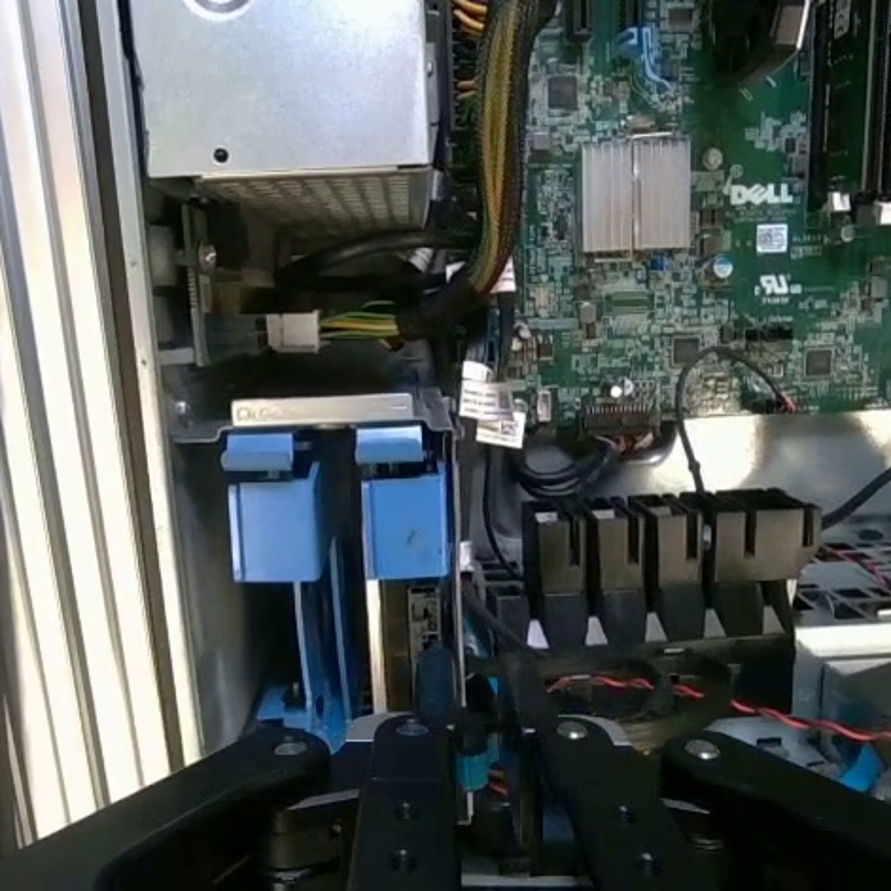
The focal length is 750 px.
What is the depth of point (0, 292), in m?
0.334
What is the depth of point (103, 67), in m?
0.155
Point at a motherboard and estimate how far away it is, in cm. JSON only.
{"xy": [697, 220], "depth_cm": 31.1}
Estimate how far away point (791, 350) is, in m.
0.321
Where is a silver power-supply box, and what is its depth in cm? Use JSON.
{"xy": [290, 95], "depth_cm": 16.1}
